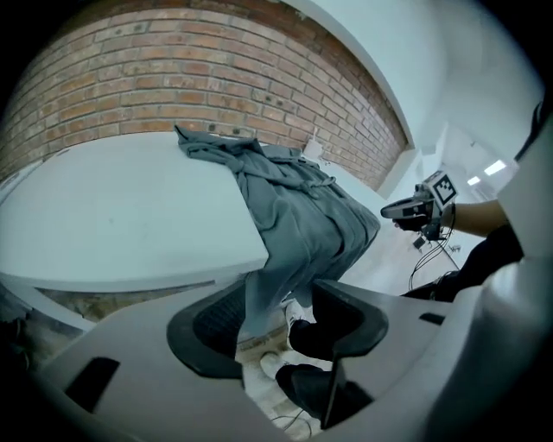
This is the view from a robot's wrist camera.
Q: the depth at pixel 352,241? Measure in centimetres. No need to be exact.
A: 22 centimetres
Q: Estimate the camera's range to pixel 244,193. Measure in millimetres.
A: 195 millimetres
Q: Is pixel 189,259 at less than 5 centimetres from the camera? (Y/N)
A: N
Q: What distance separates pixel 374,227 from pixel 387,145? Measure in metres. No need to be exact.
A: 1.44 metres
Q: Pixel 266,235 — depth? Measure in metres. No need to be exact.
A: 0.15 metres
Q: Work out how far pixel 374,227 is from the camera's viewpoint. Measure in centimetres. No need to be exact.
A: 28 centimetres
